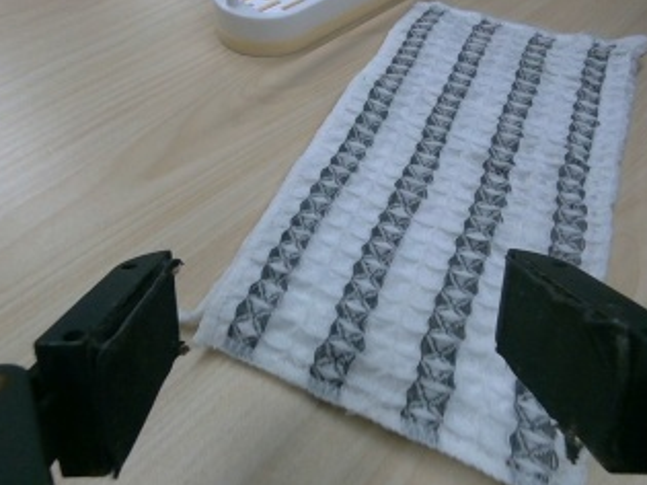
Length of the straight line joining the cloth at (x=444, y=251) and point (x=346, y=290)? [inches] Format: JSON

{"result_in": 1.9}

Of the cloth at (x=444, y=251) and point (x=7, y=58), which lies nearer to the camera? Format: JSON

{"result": "cloth at (x=444, y=251)"}

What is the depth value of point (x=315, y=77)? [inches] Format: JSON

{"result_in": 10.4}

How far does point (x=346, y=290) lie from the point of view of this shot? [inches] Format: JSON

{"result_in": 7.1}

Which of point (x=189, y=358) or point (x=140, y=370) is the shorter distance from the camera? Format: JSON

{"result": "point (x=140, y=370)"}

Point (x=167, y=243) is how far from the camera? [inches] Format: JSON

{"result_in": 7.5}

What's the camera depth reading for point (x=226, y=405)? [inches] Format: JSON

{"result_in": 6.0}

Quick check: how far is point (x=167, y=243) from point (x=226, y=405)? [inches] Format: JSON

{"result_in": 3.0}

